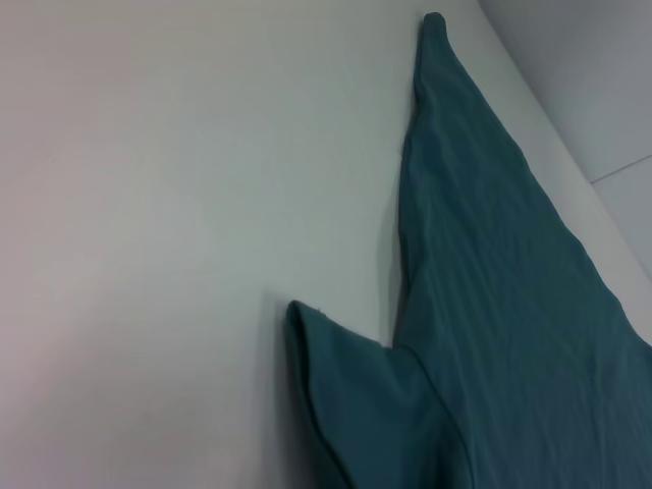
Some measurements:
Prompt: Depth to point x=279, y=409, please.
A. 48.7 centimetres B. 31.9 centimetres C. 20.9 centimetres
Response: C

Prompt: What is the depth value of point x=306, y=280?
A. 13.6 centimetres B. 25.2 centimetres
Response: B

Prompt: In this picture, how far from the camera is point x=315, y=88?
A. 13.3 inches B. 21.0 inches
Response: A

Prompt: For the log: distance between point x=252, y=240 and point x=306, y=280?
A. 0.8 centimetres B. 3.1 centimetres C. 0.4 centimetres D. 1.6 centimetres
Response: B

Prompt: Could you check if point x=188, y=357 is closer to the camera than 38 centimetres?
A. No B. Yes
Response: B

